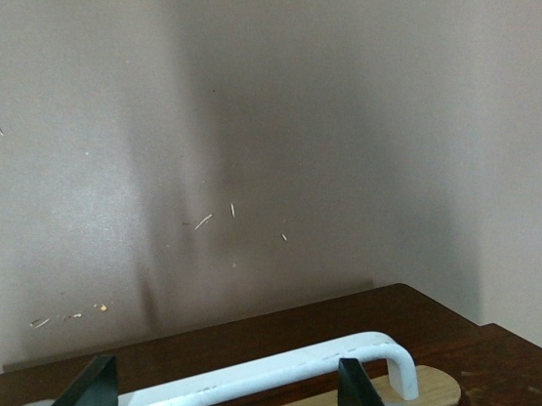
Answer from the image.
1. Give the fingertip-relative position of the handle at (277,377), gripper frame.
[a] 22 millimetres to the left / 3 millimetres down / 3 millimetres back [b] 22 millimetres to the right / 3 millimetres down / 3 millimetres back
b
